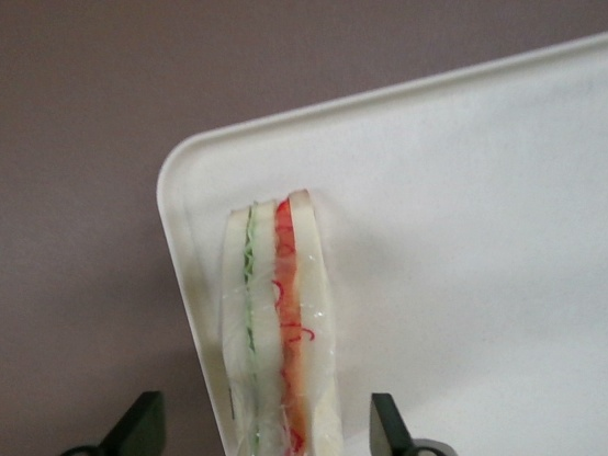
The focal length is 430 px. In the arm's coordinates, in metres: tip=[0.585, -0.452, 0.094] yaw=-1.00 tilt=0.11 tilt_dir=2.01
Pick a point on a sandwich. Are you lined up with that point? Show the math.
Sandwich: pixel (282, 351)
Spot straight below the gripper: (277, 384)
Error right in the picture ~ 0.001 m
Error up in the picture ~ 0.013 m
Picture right, in the arm's axes = (cos(yaw), sin(yaw)) = (cos(-1.00), sin(-1.00)) = (0.540, -0.841)
Picture up, in the arm's axes = (-sin(yaw), cos(yaw)) = (0.841, 0.540)
Move = error right * picture right + error up * picture up = 0.001 * (0.540, -0.841) + 0.013 * (0.841, 0.540) = (0.011, 0.006) m
Goal = tip + move = (0.585, -0.452) + (0.011, 0.006) = (0.596, -0.446) m
Distance to move = sqrt(0.011**2 + 0.006**2) = 0.013 m
Lined up (within 0.02 m)? 0.013 < 0.02, so yes
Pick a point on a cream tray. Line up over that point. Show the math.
Cream tray: pixel (474, 219)
Spot straight below the gripper: (277, 384)
Error right in the picture ~ 0.097 m
Error up in the picture ~ 0.067 m
Picture right, in the arm's axes = (cos(yaw), sin(yaw)) = (cos(-1.00), sin(-1.00)) = (0.540, -0.841)
Picture up, in the arm's axes = (-sin(yaw), cos(yaw)) = (0.841, 0.540)
Move = error right * picture right + error up * picture up = 0.097 * (0.540, -0.841) + 0.067 * (0.841, 0.540) = (0.109, -0.045) m
Goal = tip + move = (0.585, -0.452) + (0.109, -0.045) = (0.694, -0.497) m
Distance to move = sqrt(0.109**2 + (-0.045)**2) = 0.118 m
Lined up before moving (within 0.02 m)? 0.118 >= 0.02, so no
